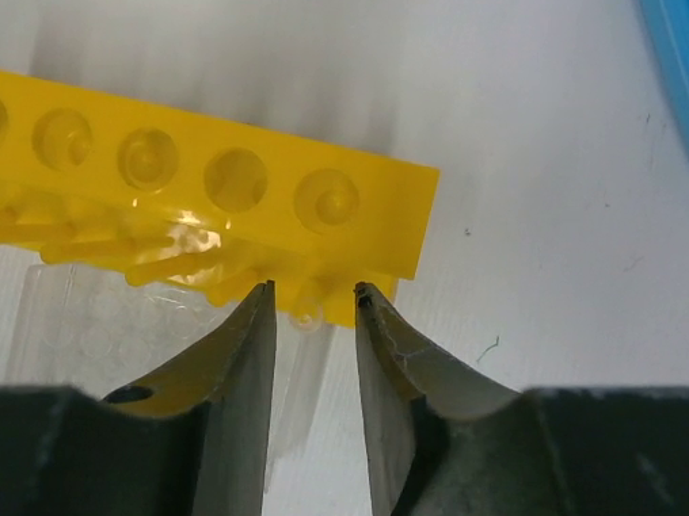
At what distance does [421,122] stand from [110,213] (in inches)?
6.34

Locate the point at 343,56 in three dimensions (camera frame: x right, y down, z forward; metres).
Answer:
(0.000, -0.102, 0.263)

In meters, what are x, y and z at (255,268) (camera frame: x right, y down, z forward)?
(-0.043, 0.005, 0.258)

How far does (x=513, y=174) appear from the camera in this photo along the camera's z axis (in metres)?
0.266

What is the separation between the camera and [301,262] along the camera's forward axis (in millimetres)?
254

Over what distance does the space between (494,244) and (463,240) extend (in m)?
0.016

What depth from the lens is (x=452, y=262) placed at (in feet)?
0.883

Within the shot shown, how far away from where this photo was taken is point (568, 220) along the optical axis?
26.7 centimetres

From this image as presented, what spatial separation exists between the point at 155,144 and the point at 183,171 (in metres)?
0.016

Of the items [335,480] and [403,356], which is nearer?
[403,356]

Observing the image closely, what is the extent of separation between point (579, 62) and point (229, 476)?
0.266 metres

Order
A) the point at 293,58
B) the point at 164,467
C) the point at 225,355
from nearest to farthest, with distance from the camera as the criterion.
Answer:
the point at 164,467 → the point at 225,355 → the point at 293,58

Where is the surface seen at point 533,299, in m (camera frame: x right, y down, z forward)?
(0.094, 0.021, 0.270)

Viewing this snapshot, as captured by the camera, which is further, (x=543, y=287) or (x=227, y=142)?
(x=543, y=287)

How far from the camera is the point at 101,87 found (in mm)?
265

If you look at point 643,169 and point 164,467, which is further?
point 643,169

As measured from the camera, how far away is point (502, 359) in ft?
0.891

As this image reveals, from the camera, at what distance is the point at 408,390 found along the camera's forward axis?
77 millimetres

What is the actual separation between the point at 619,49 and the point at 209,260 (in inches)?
8.99

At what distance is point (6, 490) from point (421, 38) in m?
0.270

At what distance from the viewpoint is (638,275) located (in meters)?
0.268

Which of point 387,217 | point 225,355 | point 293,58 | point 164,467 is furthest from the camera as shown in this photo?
point 293,58

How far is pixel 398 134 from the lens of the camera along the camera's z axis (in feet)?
0.871
